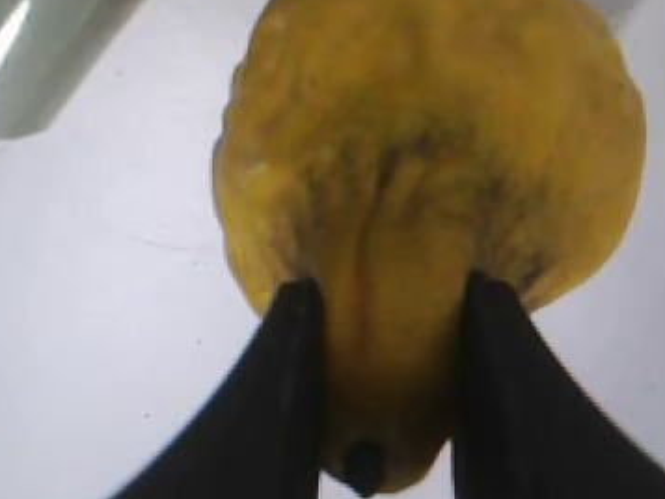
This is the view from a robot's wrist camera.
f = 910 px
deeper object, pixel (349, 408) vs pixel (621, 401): Pixel (621, 401)
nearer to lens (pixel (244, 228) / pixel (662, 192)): Pixel (244, 228)
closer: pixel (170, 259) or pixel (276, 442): Pixel (276, 442)
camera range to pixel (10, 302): 25 cm
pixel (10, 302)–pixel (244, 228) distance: 14 cm
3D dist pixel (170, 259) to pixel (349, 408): 14 cm
